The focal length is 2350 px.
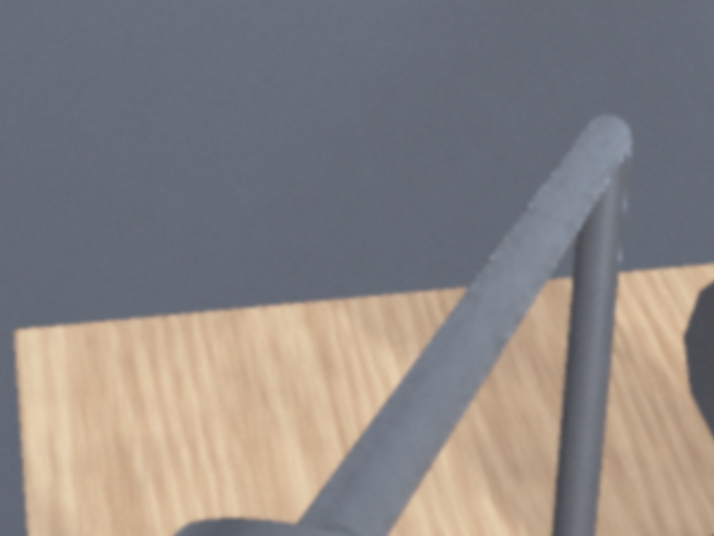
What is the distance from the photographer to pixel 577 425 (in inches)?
23.92

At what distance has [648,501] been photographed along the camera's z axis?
0.972 meters

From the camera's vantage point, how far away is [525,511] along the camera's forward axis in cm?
96.7

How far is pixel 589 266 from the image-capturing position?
0.591 m

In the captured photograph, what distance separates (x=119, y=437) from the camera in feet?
3.319
